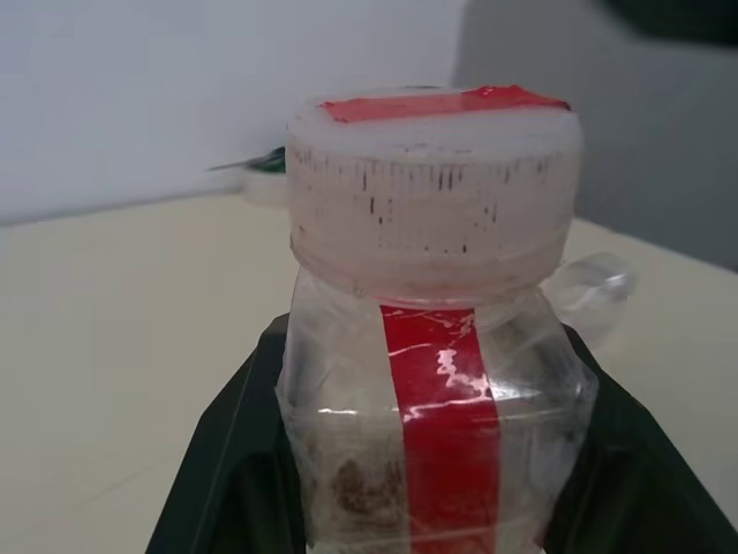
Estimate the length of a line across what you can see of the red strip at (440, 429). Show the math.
Actual size ~ 1.2 cm
Endpoints: (403, 434), (497, 422)
Apparent size = sqrt((497 - 403)**2 + (434 - 422)**2) = 95 px
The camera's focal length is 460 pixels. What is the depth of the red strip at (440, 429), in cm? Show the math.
Depth = focal length * actual size / apparent size = 460 * 1.2 / 95 = 5.8 cm
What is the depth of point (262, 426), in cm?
6.0
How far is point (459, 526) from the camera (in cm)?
6.1
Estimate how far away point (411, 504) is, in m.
0.061
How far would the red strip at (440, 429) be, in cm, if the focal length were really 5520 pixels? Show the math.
Depth = focal length * actual size / apparent size = 5520 * 1.2 / 95 = 69.7 cm
